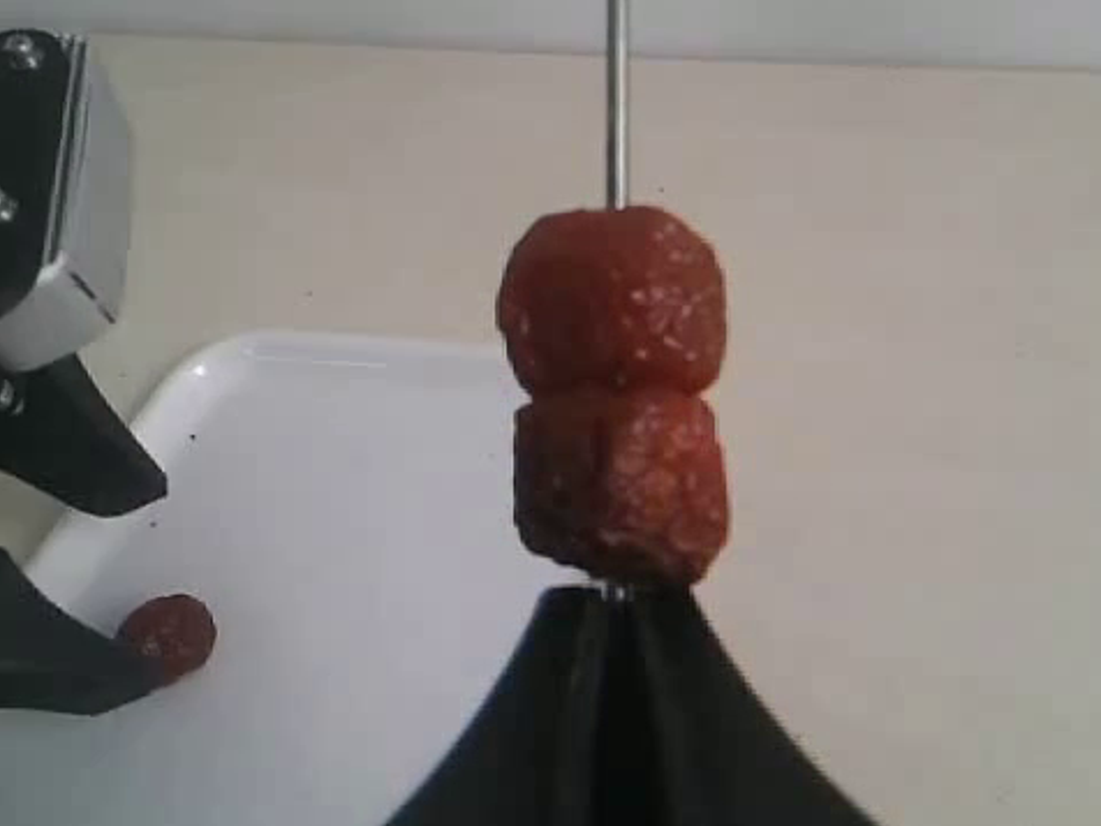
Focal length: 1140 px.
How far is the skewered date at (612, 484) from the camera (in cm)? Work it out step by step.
Physical span ≈ 2.1 cm
Edges: (514, 482), (724, 488)
Span in pixels = √((724 − 514)² + (488 − 482)²) = 210 px
Depth = focal length × physical span / span in pixels = 1140 × 2.1 / 210 = 11.4 cm
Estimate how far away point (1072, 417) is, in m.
0.33
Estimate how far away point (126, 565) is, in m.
0.36
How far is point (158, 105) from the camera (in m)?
0.57
